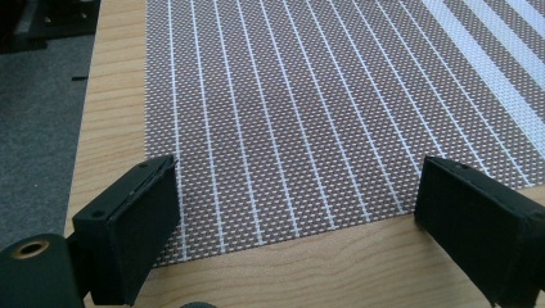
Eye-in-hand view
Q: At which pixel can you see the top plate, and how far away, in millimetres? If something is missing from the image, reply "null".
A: null
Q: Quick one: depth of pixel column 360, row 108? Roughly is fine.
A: Maybe 121 mm.
